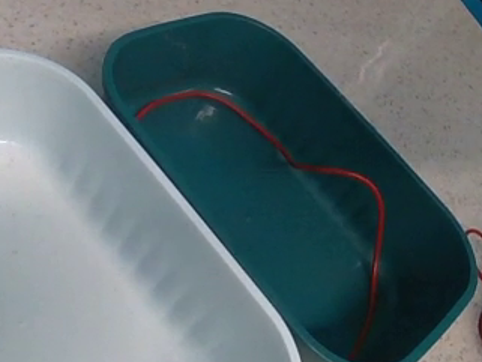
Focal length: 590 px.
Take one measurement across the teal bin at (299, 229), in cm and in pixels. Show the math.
True span ≈ 24.5 cm
Edges: (182, 20), (419, 356)
Span in pixels = sqrt((419 - 182)^2 + (356 - 20)^2) = 411 px
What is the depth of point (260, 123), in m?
0.44
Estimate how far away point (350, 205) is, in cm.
41.5
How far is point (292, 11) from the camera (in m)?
0.57
